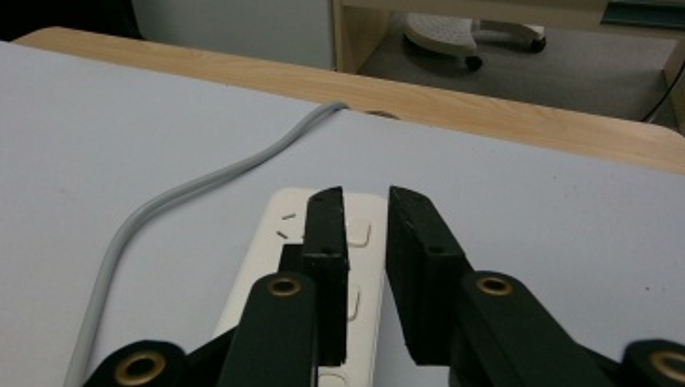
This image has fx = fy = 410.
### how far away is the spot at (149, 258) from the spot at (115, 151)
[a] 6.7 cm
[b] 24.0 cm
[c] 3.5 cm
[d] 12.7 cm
d

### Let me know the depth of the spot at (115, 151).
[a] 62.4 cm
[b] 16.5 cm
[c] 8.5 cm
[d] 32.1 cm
d

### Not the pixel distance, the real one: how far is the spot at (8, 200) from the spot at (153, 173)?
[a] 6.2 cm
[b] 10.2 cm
b

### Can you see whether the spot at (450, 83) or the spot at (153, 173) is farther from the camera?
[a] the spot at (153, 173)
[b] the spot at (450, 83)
b

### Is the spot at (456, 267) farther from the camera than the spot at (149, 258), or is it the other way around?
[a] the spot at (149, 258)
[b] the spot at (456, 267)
a

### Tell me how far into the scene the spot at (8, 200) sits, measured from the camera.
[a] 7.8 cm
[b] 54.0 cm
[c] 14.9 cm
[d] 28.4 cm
d

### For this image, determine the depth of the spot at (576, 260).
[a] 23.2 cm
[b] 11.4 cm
a

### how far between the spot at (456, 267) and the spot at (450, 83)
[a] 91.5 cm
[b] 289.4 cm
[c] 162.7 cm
c

